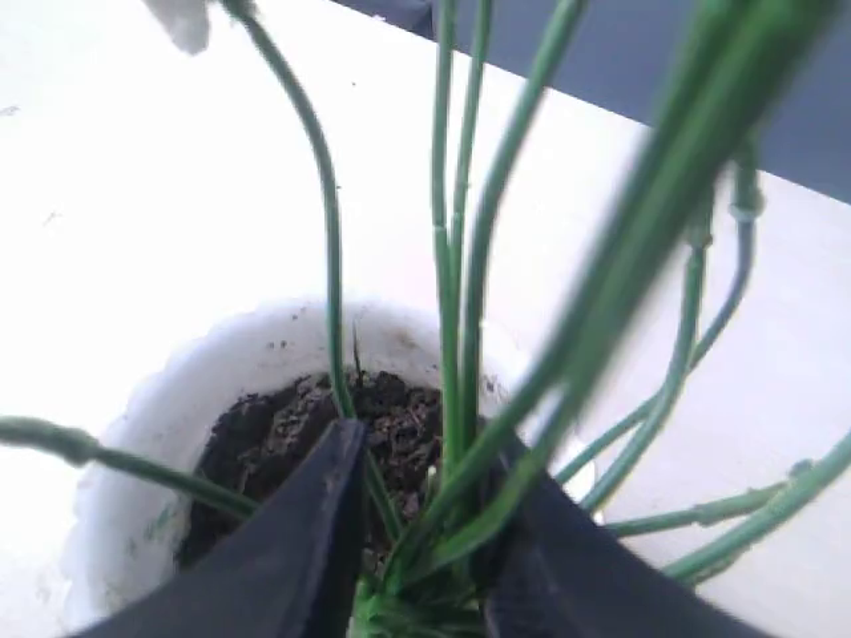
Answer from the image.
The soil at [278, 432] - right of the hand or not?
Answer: No.
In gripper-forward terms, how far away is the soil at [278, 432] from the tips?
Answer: 66 mm.
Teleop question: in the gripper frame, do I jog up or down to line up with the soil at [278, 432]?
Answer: Down.
